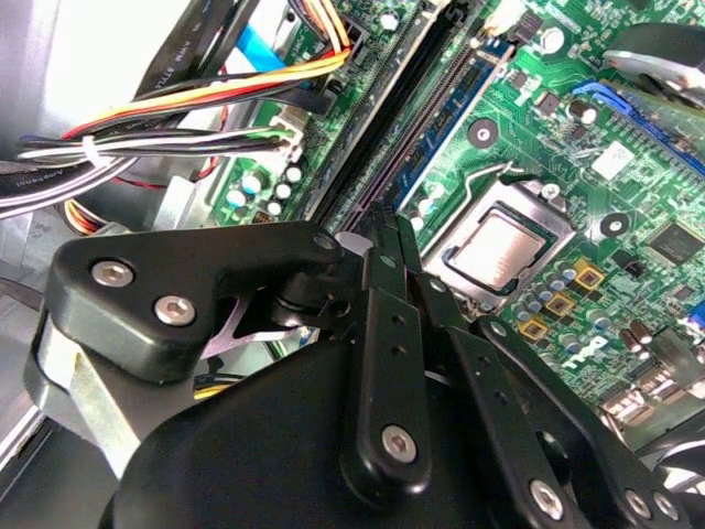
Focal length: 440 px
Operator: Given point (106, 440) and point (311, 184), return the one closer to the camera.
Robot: Point (106, 440) is closer.
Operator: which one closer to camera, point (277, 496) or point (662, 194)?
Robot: point (277, 496)
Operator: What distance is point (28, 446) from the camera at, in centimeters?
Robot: It's roughly 17.7 cm from the lens.
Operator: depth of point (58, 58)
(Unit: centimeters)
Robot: Depth: 18.0 cm.
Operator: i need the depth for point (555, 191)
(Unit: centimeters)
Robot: Close to 18.2 cm.
